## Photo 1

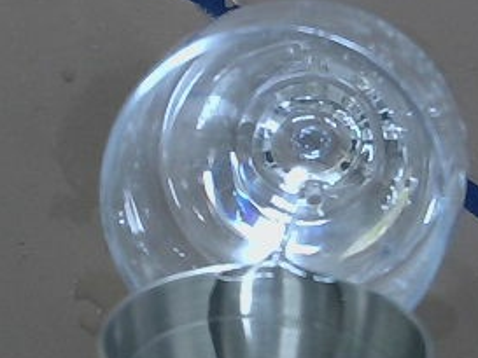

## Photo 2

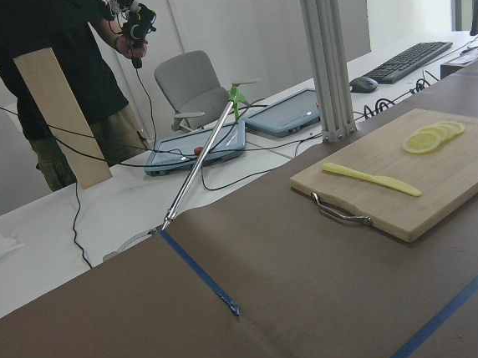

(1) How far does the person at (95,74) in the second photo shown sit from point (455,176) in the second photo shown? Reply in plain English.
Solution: About 115.3 centimeters, straight-line.
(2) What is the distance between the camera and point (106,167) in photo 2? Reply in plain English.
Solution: Around 116.0 centimeters.
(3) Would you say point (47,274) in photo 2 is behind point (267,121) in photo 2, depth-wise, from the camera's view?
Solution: no
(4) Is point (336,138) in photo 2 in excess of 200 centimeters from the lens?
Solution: no
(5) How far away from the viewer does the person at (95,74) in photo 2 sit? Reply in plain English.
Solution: 131.0 centimeters from the camera.
